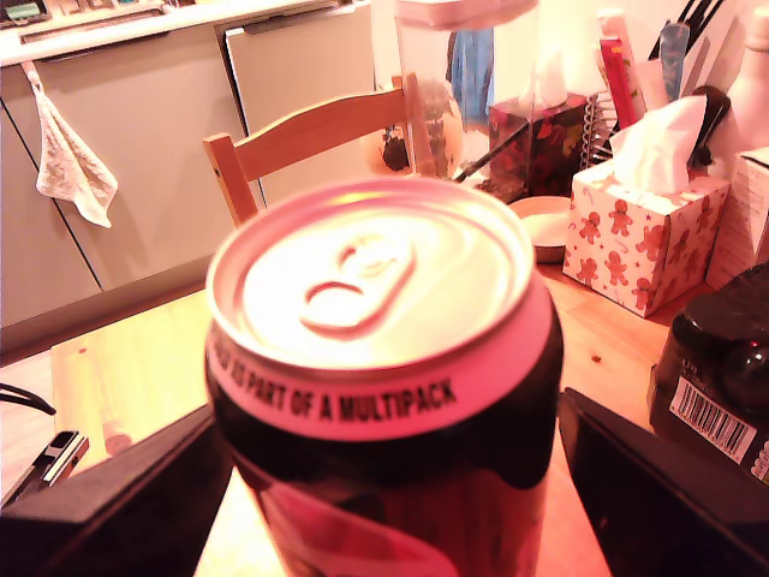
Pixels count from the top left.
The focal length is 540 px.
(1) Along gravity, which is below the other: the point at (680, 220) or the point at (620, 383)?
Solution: The point at (620, 383).
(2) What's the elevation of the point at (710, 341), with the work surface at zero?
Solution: 11 cm.
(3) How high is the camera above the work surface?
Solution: 39 cm.
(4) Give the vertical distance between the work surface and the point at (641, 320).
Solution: 0 cm.
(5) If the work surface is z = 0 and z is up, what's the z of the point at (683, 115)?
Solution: 19 cm.
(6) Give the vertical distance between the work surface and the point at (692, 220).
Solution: 10 cm.
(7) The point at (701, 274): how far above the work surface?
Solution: 2 cm.
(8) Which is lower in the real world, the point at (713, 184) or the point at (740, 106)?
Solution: The point at (713, 184).
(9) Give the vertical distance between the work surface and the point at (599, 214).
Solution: 10 cm.
